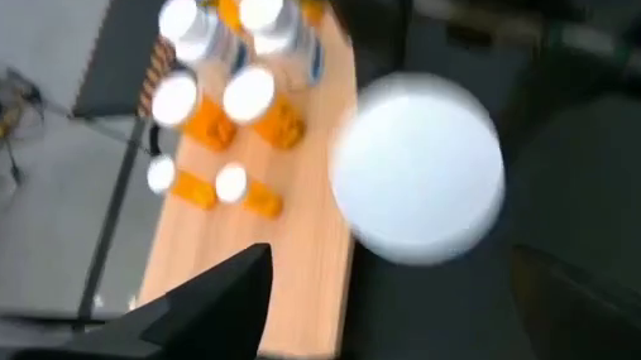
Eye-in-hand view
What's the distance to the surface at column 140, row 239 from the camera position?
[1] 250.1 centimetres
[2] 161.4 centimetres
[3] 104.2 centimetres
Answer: [2]
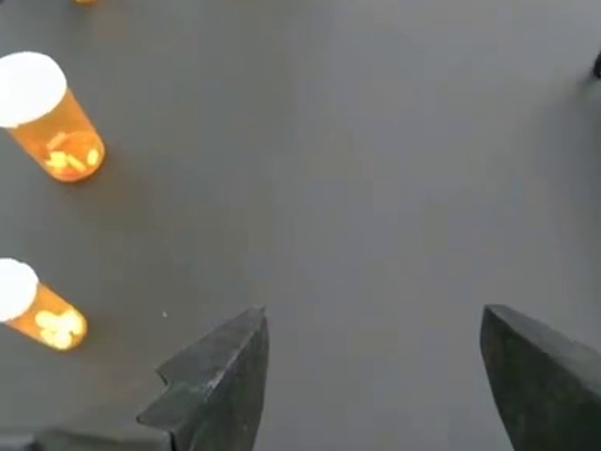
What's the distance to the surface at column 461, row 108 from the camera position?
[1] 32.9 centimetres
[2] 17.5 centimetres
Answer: [1]
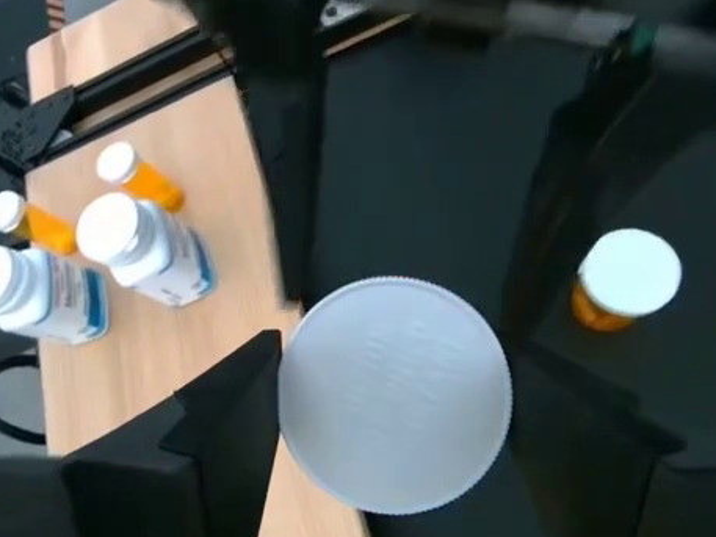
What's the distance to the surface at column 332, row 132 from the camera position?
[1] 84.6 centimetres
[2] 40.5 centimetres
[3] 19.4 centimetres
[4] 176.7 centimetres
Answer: [2]
